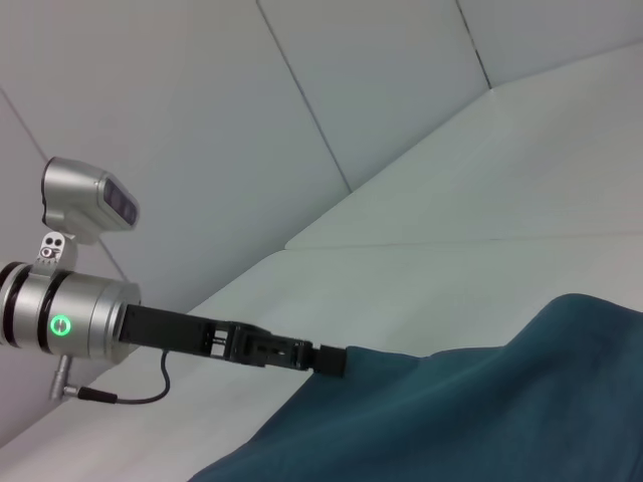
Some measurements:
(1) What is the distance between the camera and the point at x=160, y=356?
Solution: 753 mm.
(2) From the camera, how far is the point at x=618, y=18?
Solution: 998 mm.
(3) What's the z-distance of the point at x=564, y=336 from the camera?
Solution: 383 mm.
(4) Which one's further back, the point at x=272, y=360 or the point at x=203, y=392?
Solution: The point at x=203, y=392.
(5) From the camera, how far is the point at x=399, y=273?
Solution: 627 mm.
